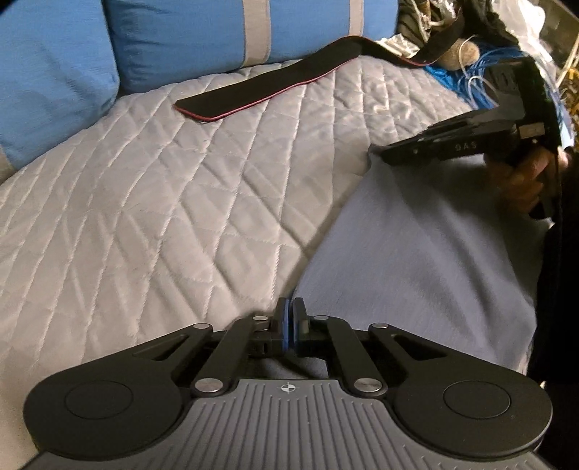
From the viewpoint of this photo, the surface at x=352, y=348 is 79 mm away.
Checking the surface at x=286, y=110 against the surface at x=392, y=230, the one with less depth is the surface at x=392, y=230.
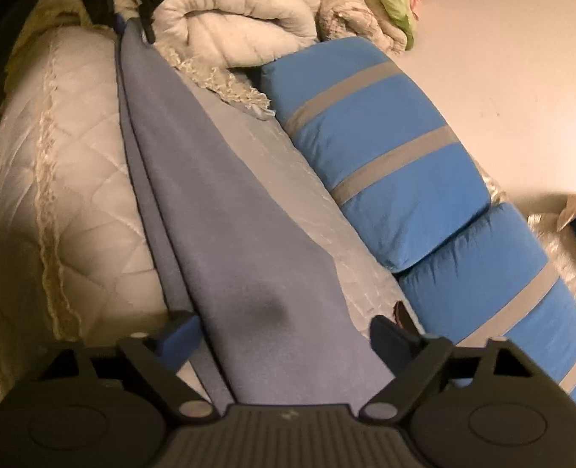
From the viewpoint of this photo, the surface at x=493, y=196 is 650 mm away.
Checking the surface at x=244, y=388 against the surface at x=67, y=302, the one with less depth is the surface at x=67, y=302.
